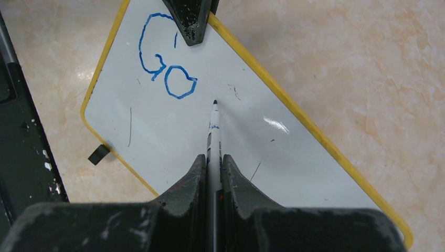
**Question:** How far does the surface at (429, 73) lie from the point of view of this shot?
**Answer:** 39.7 cm.

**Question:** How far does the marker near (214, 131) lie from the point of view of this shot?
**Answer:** 15.6 cm.

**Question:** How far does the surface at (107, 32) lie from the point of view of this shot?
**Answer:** 32.2 cm.

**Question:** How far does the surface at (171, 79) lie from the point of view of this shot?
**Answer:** 19.4 cm.

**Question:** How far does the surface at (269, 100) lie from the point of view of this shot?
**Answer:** 16.6 cm.

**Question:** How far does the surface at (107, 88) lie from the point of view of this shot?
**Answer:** 23.2 cm.

